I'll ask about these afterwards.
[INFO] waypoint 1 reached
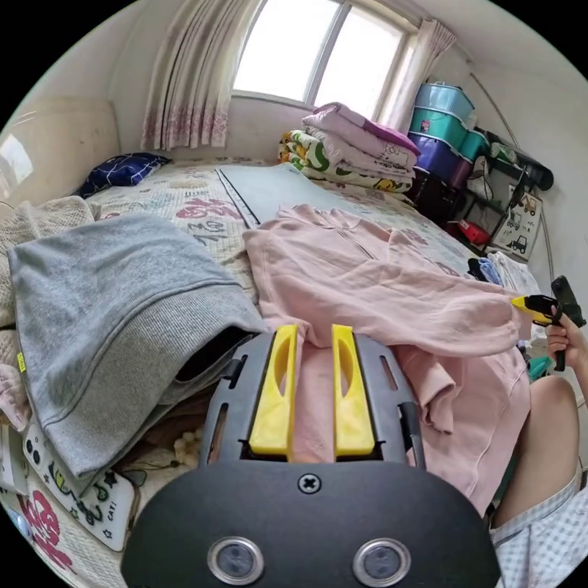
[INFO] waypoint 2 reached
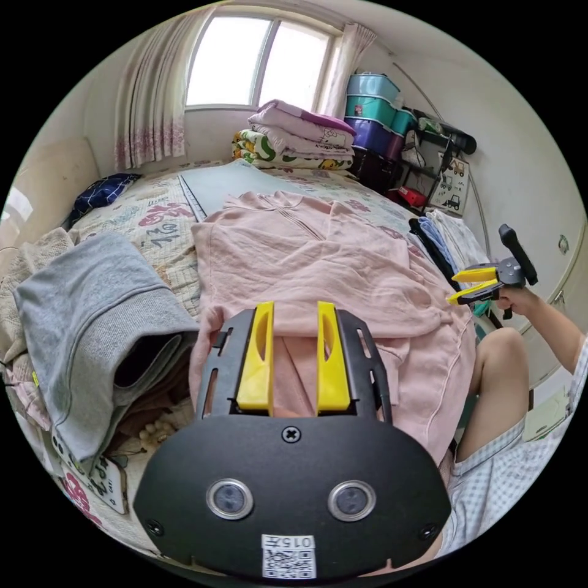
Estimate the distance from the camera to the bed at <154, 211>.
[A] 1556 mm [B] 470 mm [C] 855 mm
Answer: [B] 470 mm
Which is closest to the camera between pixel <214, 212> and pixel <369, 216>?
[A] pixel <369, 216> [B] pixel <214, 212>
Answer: [B] pixel <214, 212>
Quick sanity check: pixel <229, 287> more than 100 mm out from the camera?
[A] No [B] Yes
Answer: [B] Yes
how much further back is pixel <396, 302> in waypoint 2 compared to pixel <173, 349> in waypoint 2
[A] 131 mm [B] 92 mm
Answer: [A] 131 mm
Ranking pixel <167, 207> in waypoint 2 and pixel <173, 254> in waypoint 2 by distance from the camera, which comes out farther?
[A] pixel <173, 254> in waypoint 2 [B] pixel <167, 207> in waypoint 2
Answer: [B] pixel <167, 207> in waypoint 2
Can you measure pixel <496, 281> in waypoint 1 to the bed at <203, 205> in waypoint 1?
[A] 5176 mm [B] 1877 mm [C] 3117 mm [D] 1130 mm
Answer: [D] 1130 mm
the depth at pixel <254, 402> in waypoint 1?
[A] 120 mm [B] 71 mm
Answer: [B] 71 mm
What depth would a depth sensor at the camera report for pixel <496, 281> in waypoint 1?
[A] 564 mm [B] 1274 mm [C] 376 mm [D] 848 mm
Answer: [A] 564 mm
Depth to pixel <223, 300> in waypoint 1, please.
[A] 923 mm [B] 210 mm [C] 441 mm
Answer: [B] 210 mm
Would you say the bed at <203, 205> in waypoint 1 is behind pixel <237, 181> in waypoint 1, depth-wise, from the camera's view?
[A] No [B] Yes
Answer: [A] No
